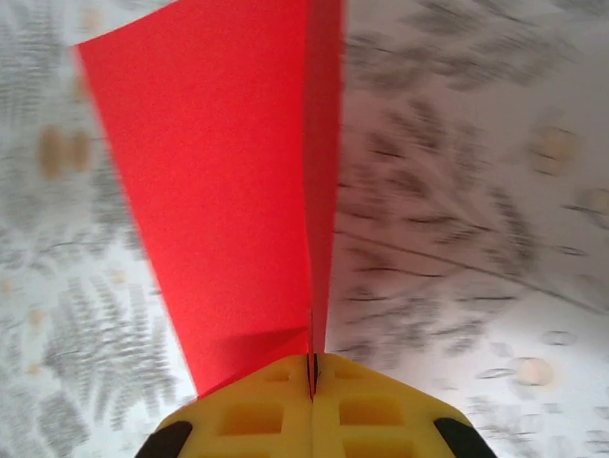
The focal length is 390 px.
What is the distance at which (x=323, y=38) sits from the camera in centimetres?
10.5

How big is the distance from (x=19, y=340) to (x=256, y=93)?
0.342 metres

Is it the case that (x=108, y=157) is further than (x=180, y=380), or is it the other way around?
(x=108, y=157)

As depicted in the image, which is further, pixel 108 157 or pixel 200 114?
pixel 108 157

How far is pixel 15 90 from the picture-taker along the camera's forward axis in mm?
304

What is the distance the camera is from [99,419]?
0.262 meters

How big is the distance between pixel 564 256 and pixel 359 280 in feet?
0.222

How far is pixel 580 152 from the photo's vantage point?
0.357 ft

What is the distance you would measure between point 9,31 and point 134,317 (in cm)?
25.6

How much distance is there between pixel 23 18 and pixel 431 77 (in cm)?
31.9

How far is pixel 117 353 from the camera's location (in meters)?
0.245

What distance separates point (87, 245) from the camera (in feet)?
0.846

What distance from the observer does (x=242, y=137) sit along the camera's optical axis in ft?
0.357

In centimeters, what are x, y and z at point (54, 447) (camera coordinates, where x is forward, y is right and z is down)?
(30.1, -19.4, 16.9)

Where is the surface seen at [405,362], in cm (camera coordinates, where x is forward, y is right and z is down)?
(14.1, 3.7, 4.9)

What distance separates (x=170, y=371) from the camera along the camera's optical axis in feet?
0.709

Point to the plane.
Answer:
[224,177]

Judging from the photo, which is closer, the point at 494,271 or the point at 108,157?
the point at 494,271
